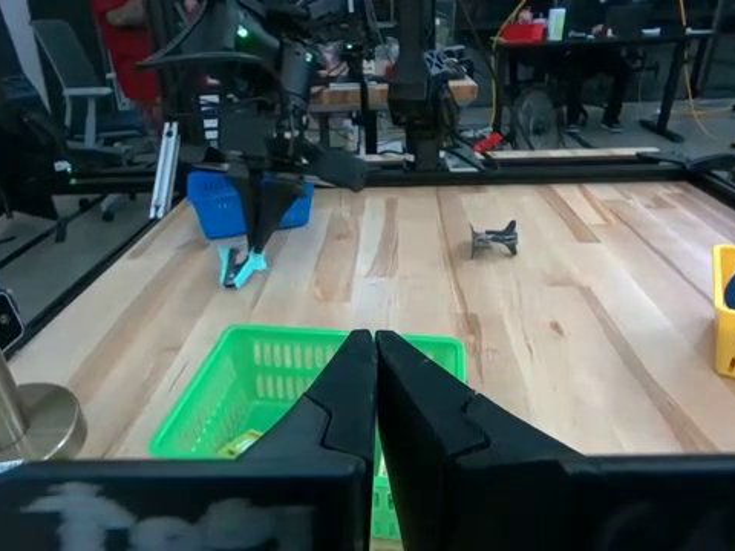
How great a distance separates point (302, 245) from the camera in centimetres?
57.5

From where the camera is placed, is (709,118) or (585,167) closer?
(585,167)

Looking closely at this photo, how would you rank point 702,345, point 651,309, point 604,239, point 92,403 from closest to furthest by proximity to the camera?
point 92,403, point 702,345, point 651,309, point 604,239

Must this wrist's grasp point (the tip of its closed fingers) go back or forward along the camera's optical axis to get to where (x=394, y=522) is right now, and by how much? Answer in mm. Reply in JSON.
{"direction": "forward", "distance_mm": 131}

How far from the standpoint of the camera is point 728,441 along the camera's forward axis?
1.029 ft

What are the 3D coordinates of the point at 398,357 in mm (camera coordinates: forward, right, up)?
(91, 6, -15)

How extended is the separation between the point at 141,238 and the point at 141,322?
21.2cm

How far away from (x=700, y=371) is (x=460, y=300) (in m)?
0.186

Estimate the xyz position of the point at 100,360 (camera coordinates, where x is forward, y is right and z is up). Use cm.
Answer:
(39.1, -21.8, -6.9)

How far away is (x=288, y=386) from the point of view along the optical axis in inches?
13.32

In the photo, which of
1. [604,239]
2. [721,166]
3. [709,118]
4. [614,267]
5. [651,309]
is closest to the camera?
[651,309]

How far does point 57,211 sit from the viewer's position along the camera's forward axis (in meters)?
3.026

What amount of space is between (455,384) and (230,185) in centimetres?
65.0

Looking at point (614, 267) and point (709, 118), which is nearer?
point (614, 267)

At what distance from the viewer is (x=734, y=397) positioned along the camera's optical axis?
1.137ft

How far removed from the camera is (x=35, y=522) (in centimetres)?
3.2

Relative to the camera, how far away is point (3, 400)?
0.277 metres

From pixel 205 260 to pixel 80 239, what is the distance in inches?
104.96

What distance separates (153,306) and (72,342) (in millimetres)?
76

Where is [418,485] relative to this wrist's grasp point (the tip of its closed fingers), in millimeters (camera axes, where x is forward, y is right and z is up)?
(-34, 4, -13)

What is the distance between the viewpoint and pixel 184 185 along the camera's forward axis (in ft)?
2.442

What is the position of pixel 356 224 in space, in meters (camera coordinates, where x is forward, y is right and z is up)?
(0.626, -0.015, 0.064)

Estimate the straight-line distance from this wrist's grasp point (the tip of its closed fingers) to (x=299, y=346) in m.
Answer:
0.226

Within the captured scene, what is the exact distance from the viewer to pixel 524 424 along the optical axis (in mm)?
67

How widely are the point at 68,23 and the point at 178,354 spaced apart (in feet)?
10.932

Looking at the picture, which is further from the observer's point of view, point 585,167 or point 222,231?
point 585,167

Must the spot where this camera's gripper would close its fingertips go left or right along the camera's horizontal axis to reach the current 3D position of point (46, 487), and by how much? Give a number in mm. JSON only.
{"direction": "left", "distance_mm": 26}
